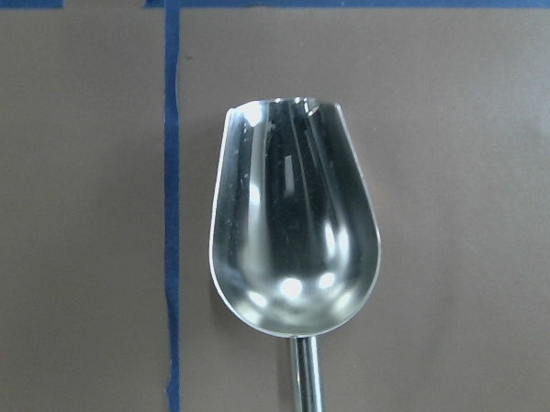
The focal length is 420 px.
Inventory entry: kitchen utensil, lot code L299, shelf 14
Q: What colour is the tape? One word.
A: Blue
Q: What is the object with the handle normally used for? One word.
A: Scooping
Q: Tell me how far into the scene the scoop at (296, 234) sits, measured from the camera. Reply in plain English.
A: The picture puts the scoop at (296, 234) at a depth of 267 mm.
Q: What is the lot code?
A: The lot code is L299.
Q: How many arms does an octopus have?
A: Eight arms
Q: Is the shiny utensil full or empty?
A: It is empty
